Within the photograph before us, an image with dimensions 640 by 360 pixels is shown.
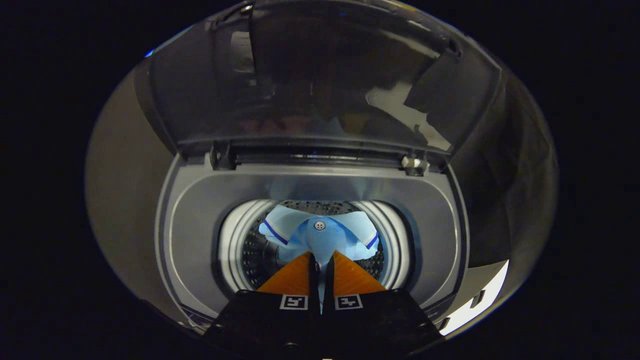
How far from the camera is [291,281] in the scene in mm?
89

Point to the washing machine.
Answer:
[200,235]

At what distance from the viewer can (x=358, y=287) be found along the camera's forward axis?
0.080 m

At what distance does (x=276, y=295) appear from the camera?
0.065 metres

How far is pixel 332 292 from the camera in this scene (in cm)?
7.5

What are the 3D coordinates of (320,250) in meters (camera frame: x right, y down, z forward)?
(-0.004, 0.073, 0.138)

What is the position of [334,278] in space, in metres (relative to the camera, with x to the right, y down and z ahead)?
(0.007, 0.078, 0.094)

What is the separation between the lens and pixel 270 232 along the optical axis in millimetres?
168

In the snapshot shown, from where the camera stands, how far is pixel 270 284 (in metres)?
0.082

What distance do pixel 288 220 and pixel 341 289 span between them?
11.1cm

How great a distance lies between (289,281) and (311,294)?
0.024 metres

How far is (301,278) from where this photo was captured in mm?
94

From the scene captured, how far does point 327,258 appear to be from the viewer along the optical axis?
13.1cm
